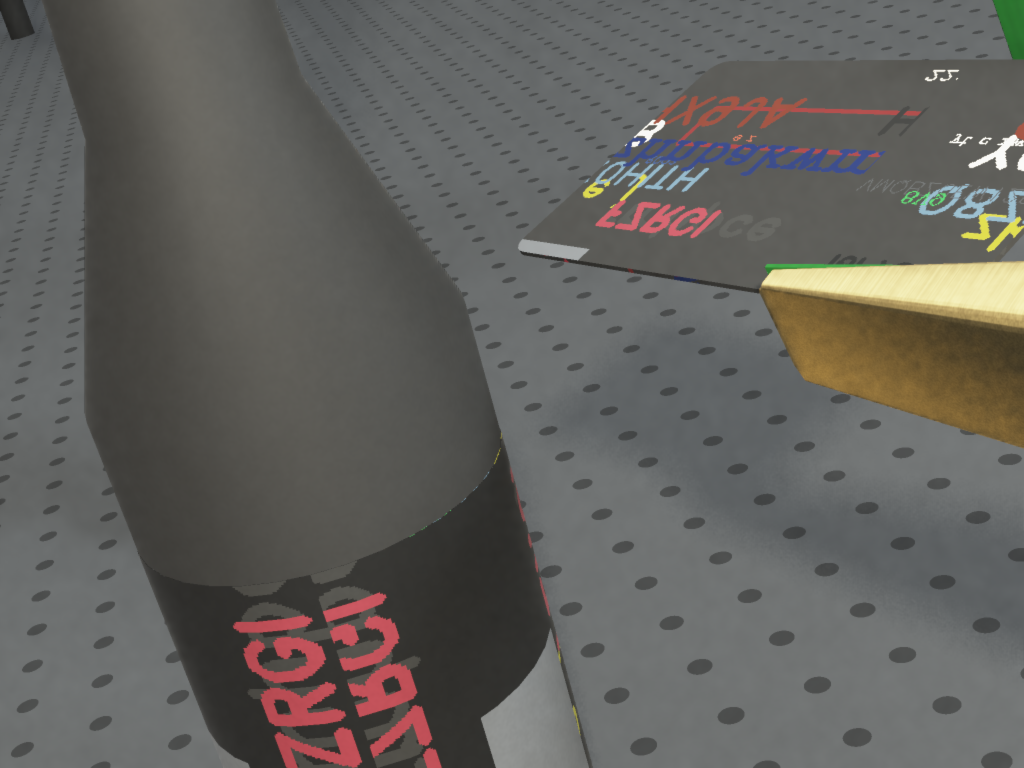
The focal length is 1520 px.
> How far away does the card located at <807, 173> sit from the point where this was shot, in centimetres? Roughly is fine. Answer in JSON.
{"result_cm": 22}
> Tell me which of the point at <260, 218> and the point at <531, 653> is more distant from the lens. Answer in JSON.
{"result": "point at <531, 653>"}
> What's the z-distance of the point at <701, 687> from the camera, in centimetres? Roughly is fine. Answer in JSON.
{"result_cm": 36}
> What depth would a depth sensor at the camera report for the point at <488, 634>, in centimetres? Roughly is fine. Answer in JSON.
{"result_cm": 23}
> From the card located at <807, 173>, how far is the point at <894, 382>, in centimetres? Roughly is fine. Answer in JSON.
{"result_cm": 5}
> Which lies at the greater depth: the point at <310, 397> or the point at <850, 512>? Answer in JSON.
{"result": "point at <850, 512>"}
